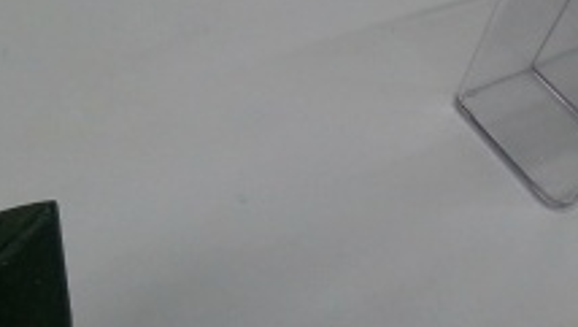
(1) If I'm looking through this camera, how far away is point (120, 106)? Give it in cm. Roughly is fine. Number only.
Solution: 21
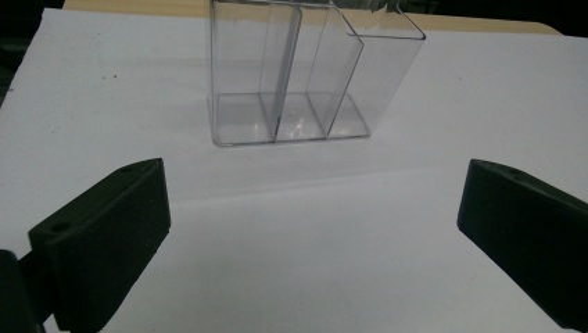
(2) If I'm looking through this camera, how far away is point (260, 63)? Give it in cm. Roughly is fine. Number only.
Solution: 17
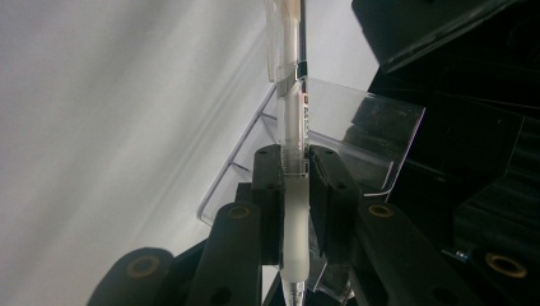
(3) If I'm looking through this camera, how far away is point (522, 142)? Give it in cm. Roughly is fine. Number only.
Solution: 244
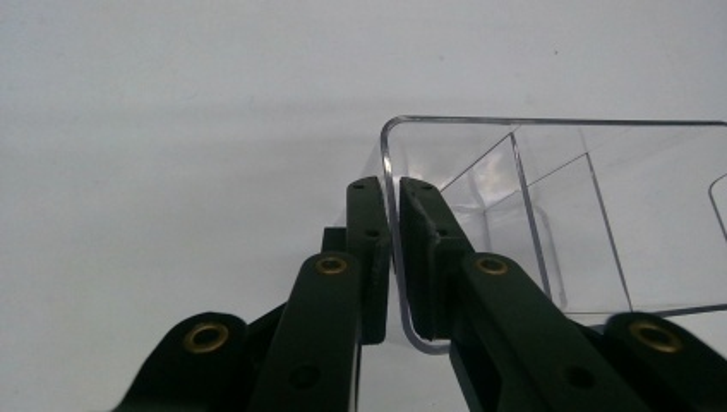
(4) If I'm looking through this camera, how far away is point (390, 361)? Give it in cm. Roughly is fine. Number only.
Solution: 18
